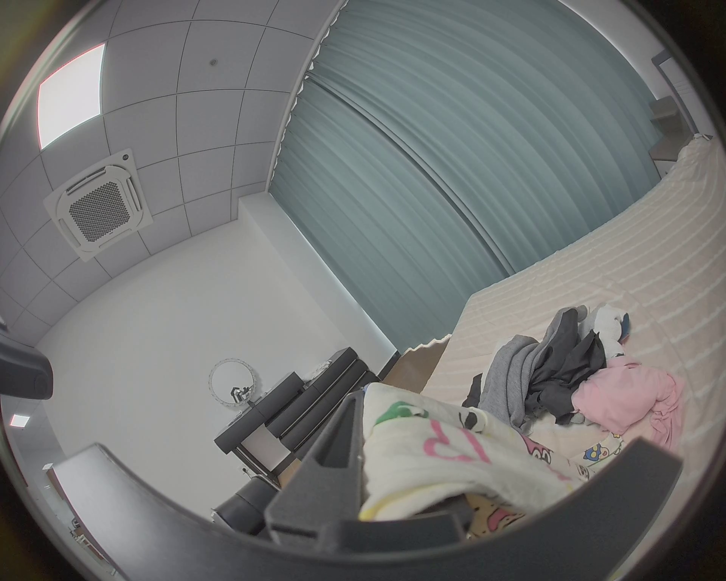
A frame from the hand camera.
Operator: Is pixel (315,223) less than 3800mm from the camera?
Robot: yes
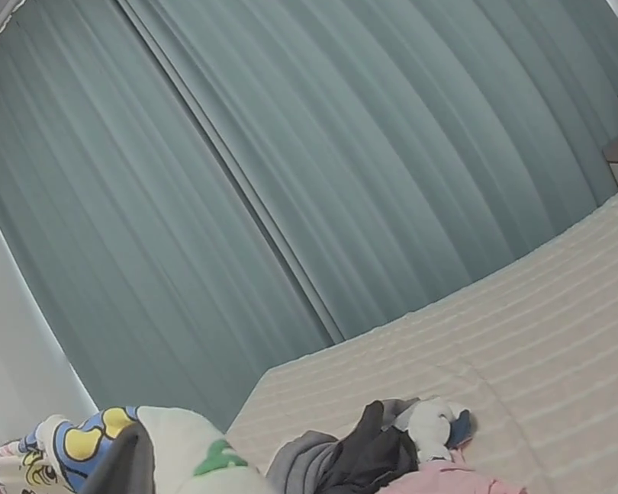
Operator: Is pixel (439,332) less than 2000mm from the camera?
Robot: yes
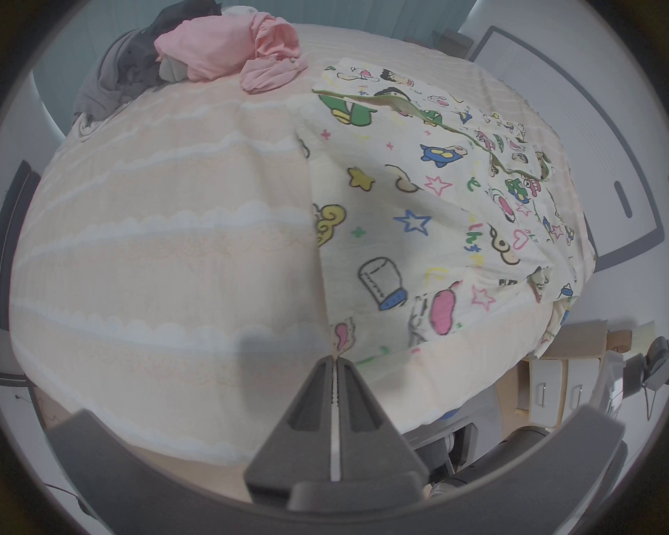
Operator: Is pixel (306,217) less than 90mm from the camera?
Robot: no
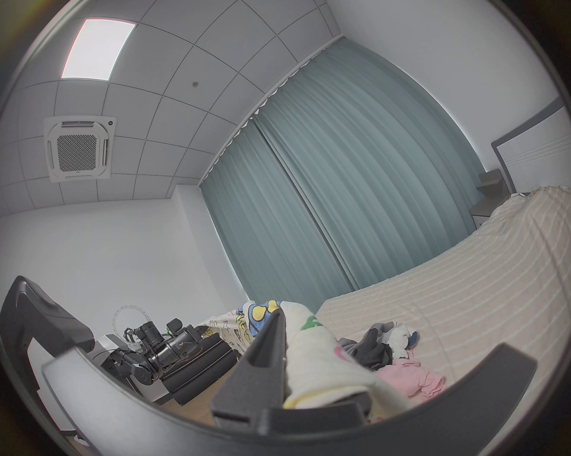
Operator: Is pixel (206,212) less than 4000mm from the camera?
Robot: yes
